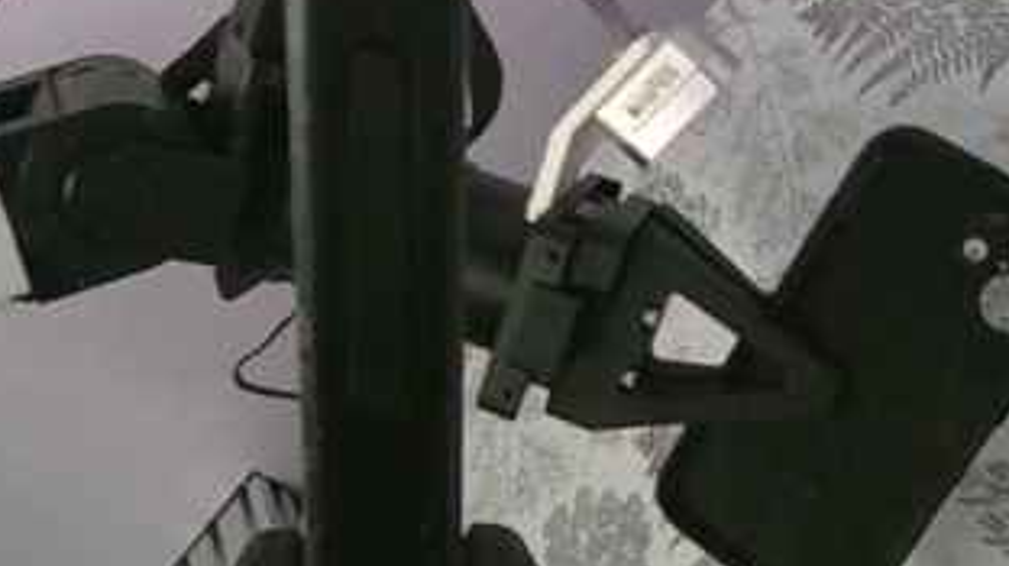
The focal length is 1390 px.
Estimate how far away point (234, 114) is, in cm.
44.5
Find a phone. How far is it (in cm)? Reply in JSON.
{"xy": [945, 263], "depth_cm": 42.4}
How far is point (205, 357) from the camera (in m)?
0.83
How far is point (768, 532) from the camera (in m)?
0.44
